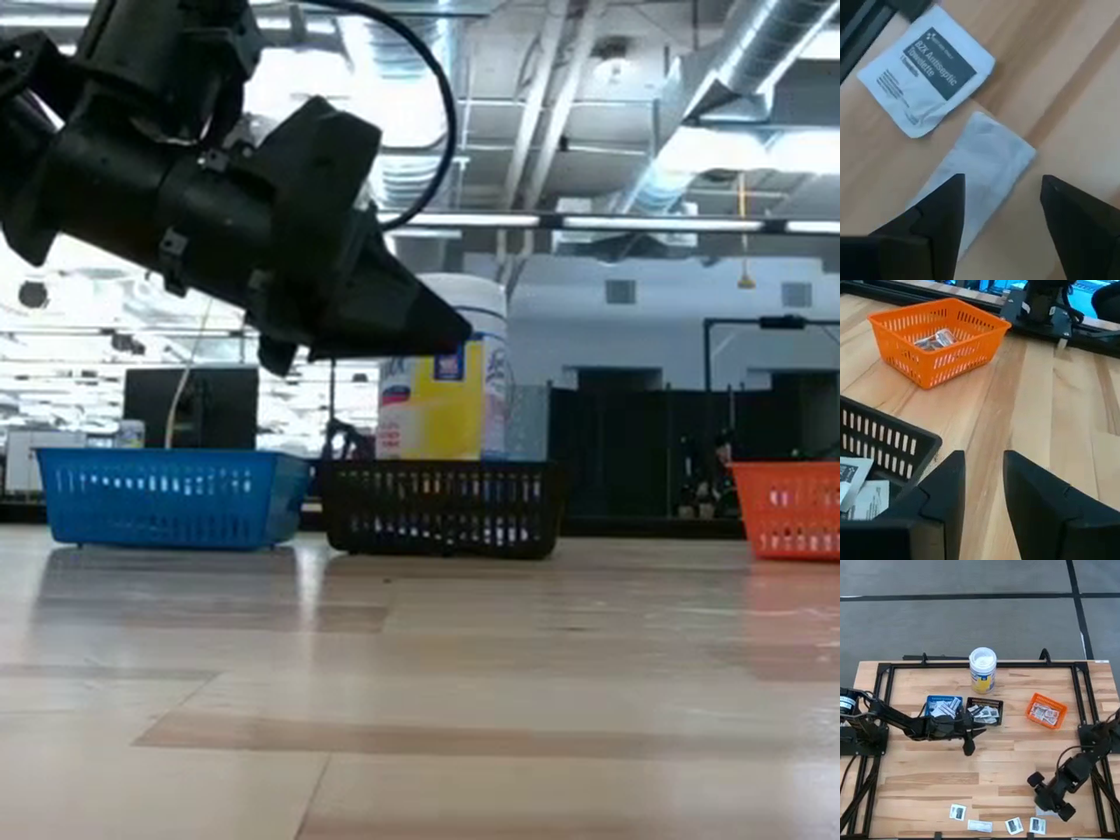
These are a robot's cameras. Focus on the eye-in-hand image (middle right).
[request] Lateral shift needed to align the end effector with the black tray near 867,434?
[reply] Looks like 8.4 centimeters left.
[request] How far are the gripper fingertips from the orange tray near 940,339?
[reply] Around 31.1 centimeters, I'd say.
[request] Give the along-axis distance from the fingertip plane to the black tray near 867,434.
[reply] I'd say 11.1 centimeters.
